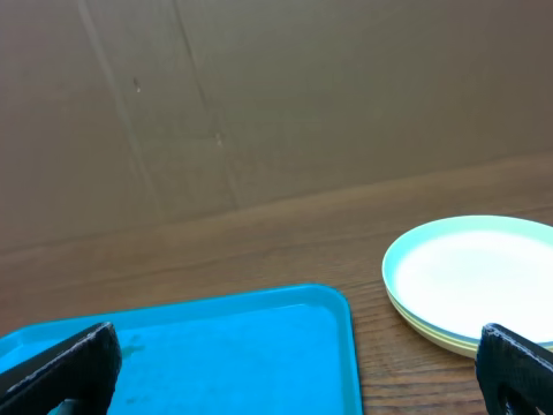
From where the picture was taken, pixel <504, 57> is about 51.2 centimetres away.
From where the picture was taken, pixel <523, 354> is about 7.4 centimetres away.
From where the picture was taken, pixel <120, 193> is about 67.5 centimetres away.
From where the picture was taken, pixel <259, 99> is about 58.0 centimetres away.
